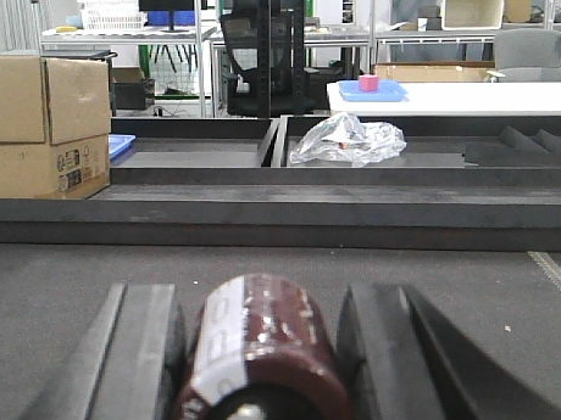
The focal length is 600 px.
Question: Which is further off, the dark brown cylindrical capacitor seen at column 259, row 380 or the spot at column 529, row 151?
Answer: Of the dark brown cylindrical capacitor seen at column 259, row 380 and the spot at column 529, row 151, the more remote from the camera is the spot at column 529, row 151.

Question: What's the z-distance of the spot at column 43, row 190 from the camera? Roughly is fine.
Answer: Looking through the camera, the spot at column 43, row 190 is about 3 feet away.

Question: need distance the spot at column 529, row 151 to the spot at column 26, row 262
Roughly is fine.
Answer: Going straight from the spot at column 529, row 151 to the spot at column 26, row 262 covers 4 feet.

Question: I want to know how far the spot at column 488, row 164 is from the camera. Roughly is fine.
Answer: From the viewpoint of this photo, the spot at column 488, row 164 is 5 feet away.

